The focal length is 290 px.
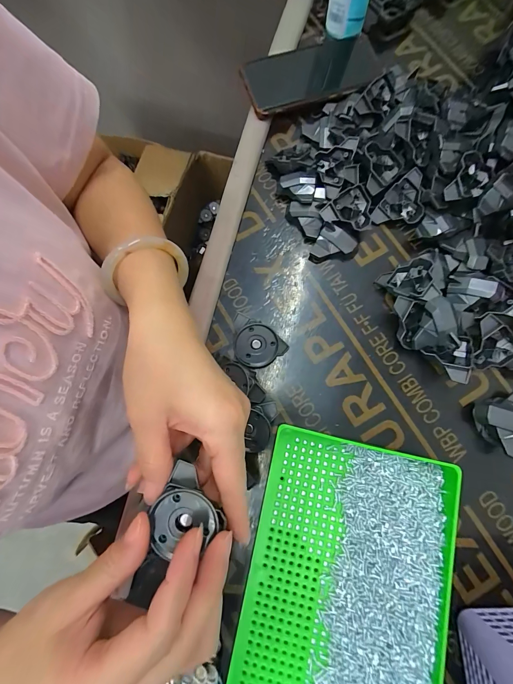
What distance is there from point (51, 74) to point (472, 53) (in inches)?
18.69

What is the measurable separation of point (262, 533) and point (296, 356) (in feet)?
0.525

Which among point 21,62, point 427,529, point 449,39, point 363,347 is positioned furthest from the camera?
point 449,39

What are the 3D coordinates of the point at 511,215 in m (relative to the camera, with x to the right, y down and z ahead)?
(0.238, -0.118, 0.273)

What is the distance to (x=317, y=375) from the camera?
0.949 ft

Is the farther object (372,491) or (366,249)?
(366,249)

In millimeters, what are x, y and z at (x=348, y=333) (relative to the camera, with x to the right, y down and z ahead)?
(93, -9, 297)

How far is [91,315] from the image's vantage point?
0.221 metres

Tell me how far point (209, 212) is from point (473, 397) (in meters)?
0.930

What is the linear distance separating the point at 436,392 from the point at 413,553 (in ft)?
0.455

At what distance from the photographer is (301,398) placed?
28.6 cm

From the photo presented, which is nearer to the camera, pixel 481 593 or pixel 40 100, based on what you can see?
pixel 40 100

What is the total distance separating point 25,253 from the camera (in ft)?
0.578

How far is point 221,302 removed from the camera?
0.311 meters

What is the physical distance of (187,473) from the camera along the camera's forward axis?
0.191 m

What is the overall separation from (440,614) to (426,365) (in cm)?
19.5

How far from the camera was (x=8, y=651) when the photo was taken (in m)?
0.158

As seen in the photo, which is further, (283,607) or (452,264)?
(452,264)

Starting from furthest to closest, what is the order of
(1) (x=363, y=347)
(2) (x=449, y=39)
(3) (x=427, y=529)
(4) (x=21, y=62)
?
1. (2) (x=449, y=39)
2. (1) (x=363, y=347)
3. (3) (x=427, y=529)
4. (4) (x=21, y=62)

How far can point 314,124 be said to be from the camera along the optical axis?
13.50 inches

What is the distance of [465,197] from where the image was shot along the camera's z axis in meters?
0.288

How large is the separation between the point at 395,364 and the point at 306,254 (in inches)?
5.73

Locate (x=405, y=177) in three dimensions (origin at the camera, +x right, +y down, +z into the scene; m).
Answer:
(0.153, -0.169, 0.301)
